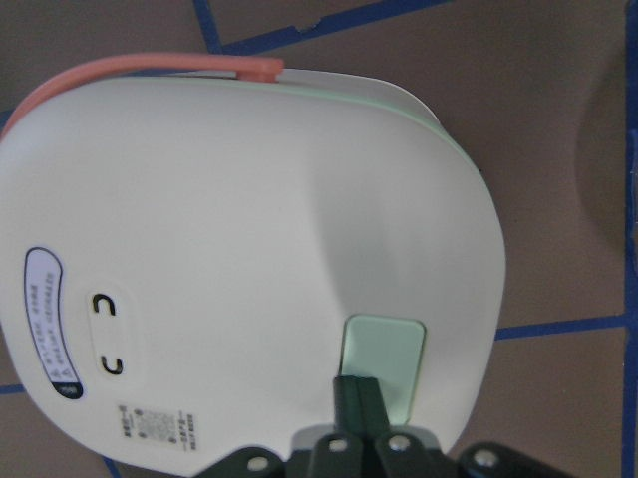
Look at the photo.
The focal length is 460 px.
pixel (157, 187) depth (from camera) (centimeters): 13.8
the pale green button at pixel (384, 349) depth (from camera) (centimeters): 14.6
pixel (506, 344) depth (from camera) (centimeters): 35.0
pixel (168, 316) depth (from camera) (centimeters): 15.2
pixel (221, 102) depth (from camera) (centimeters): 14.1
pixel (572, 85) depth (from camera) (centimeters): 27.4
